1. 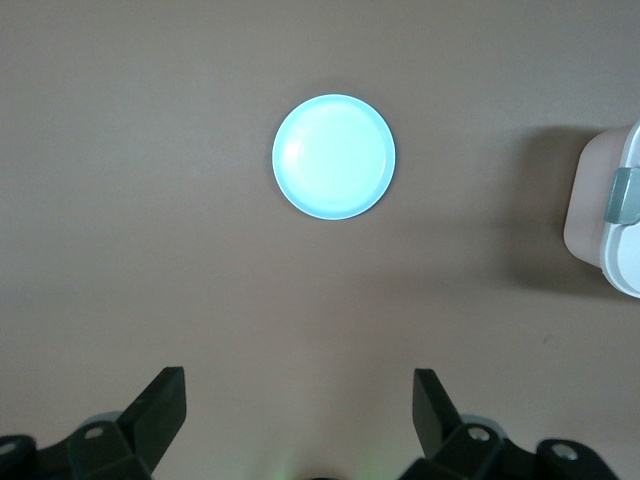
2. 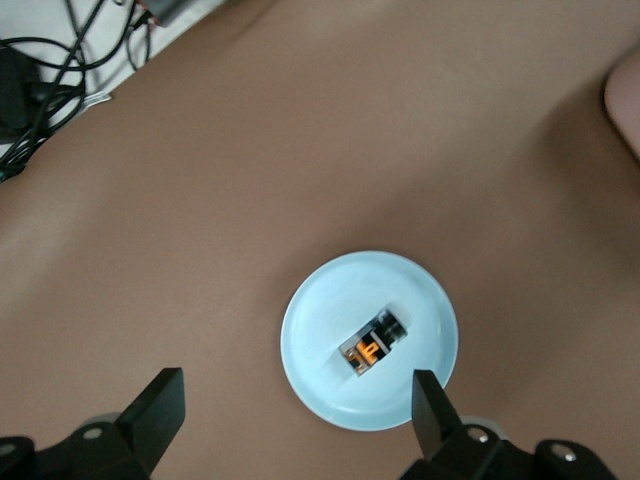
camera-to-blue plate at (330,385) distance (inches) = 16
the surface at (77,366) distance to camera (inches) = 16
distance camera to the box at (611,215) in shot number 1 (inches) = 18
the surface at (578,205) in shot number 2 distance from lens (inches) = 17
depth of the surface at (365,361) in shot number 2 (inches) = 15
